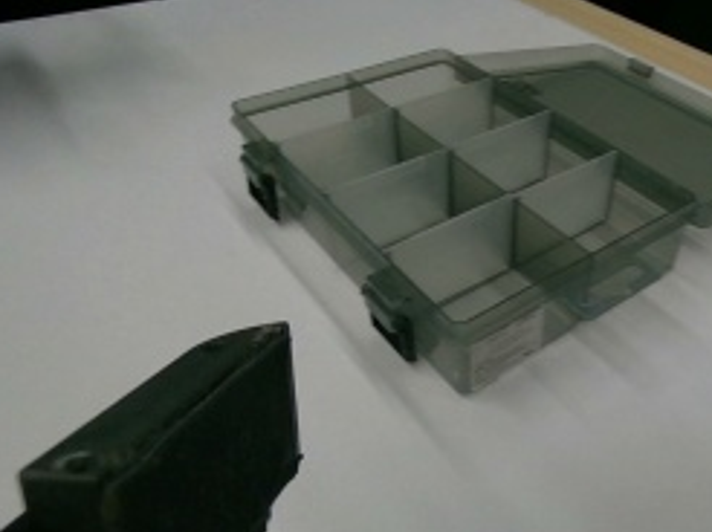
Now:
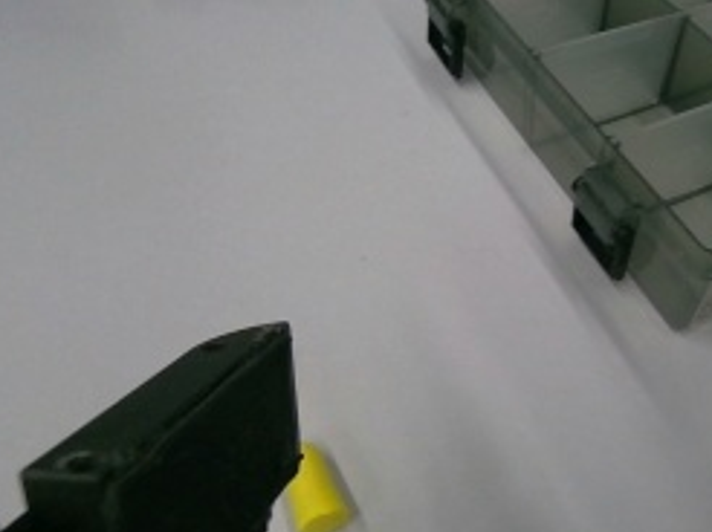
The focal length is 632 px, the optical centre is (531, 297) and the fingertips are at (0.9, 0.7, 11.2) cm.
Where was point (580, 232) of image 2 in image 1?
[379, 330]
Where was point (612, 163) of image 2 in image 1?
[385, 268]
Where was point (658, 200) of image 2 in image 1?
[418, 292]
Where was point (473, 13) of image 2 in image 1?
[278, 167]
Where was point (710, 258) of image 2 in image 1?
[462, 328]
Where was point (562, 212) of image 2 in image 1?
[365, 316]
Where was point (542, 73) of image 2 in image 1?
[329, 207]
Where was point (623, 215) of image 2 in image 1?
[398, 308]
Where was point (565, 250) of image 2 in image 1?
[370, 345]
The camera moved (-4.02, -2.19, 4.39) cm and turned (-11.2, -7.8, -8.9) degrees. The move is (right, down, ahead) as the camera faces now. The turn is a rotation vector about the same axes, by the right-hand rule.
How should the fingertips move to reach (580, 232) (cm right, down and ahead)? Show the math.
Same point in image 1: (379, 330)
Lens distortion: small
Without the rotation = (379, 330) rotated by (11.2, 7.8, 8.9) degrees = (473, 190)
Shift in x = 473 - 580 = -107 px
Pixels from centre = 473 - 531 = -58 px
Depth = (focal length · move right - pixels from centre · move ahead) / shift = (632 · (-4.02) - (-58) · 4.39) / (-107) = (-2540.64 - (-254.62)) / (-107) = -2286.02 / (-107) = 21.4 cm
Right of the camera = (x - centre x) · depth / focal length = (580 - 531) · 21.4 / 632 = 1.7 cm
Down from the camera = (y - centre y) · depth / focal length = (232 - 297) · 21.4 / 632 = -2.2 cm
Offset = (right, down, depth) - fingertips = (1.7, -2.2, 21.4) - (0.9, 0.7, 11.2) = (0.8, -2.9, 10.2) cm
Between the fingers? no
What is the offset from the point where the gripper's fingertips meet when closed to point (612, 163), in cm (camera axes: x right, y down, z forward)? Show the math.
Same point in image 1: (385, 268)
Lens distortion: small
Without the rotation = (385, 268) rotated by (11.2, 7.8, 8.9) degrees = (486, 128)
Shift in x = 486 - 612 = -126 px
Pixels from centre = 486 - 531 = -45 px
Depth = (focal length · move right - pixels from centre · move ahead) / shift = (632 · (-4.02) - (-45) · 4.39) / (-126) = (-2540.64 - (-197.55)) / (-126) = -2343.09 / (-126) = 18.6 cm
Right of the camera = (x - centre x) · depth / focal length = (612 - 531) · 18.6 / 632 = 2.4 cm
Down from the camera = (y - centre y) · depth / focal length = (163 - 297) · 18.6 / 632 = -3.9 cm
Offset = (right, down, depth) - fingertips = (2.4, -3.9, 18.6) - (0.9, 0.7, 11.2) = (1.5, -4.6, 7.4) cm
Between the fingers? no
